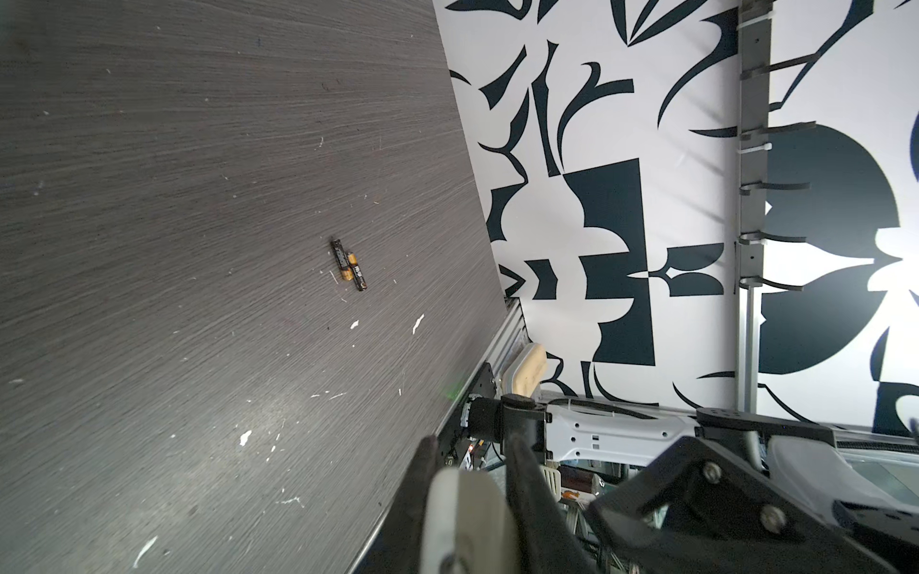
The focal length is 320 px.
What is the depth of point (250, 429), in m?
0.272
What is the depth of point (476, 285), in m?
0.627
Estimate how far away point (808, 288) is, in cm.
53.7
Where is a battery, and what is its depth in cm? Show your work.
Location: (336, 244)
Opposite edges: (333, 238), (349, 280)
Span in the image = √((349 - 333)² + (280 - 238)²) = 45 px
Real span ≈ 4.6 cm
Distance = focal length × real span / span in the image = 320 × 4.6 / 45 = 32.7 cm
